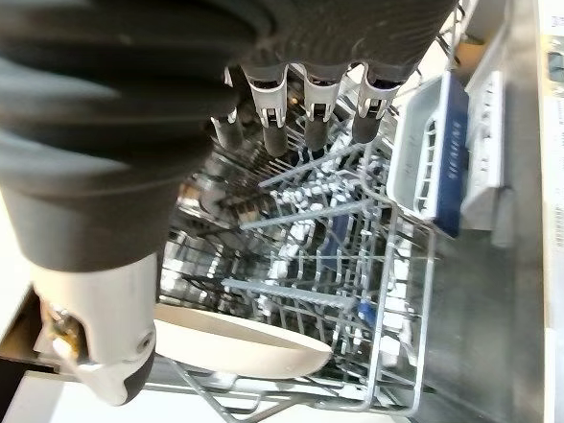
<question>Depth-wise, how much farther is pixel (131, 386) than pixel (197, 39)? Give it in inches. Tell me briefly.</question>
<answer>Approximately 2.4 inches.</answer>
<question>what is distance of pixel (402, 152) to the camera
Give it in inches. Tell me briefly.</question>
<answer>Roughly 13.1 inches.</answer>
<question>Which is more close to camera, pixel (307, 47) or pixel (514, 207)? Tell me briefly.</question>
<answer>Going with pixel (307, 47).</answer>
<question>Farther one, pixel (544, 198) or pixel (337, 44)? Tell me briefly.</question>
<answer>Farther: pixel (544, 198)</answer>
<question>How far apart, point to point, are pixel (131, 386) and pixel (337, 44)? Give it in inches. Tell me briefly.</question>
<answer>~5.3 inches</answer>
